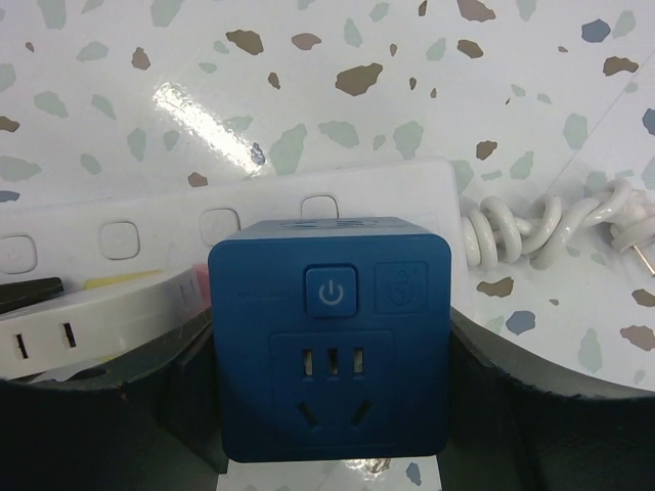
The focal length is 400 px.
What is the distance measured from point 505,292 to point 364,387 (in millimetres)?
133

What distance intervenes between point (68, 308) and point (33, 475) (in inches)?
2.91

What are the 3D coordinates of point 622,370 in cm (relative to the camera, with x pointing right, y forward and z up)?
(15.1, 20.9, -6.3)

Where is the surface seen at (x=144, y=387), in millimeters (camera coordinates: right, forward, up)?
(-33, 70, -24)

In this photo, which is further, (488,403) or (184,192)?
(184,192)

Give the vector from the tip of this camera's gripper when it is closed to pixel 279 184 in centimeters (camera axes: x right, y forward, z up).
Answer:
(-2.4, 3.5, 4.9)

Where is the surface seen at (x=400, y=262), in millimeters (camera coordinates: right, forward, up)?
(16, 98, -3)

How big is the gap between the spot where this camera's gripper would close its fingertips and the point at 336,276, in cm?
5.4

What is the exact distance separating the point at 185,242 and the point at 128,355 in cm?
9.1

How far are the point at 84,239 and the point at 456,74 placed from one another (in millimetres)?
194

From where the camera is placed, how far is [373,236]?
9.8 cm

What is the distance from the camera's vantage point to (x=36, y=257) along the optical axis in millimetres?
173

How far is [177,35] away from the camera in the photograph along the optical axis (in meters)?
0.195

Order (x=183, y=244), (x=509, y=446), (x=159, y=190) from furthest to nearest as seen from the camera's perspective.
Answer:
(x=159, y=190), (x=183, y=244), (x=509, y=446)

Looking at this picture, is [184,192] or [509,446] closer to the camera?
[509,446]

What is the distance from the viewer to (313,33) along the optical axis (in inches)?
7.84

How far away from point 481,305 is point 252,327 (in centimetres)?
14.3

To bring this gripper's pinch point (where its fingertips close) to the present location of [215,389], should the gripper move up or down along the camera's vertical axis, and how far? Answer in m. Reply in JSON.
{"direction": "down", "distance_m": 0.018}

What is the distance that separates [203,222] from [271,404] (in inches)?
4.01

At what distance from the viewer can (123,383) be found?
6.5cm

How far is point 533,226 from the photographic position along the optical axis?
7.71 inches

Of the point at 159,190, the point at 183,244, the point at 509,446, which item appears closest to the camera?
the point at 509,446

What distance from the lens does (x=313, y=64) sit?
0.653 feet

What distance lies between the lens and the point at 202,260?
17.0 centimetres

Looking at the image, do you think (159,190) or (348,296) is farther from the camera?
(159,190)

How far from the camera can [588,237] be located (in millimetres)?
208

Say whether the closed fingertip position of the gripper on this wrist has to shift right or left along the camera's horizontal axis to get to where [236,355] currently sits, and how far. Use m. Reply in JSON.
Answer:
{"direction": "left", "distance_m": 0.023}
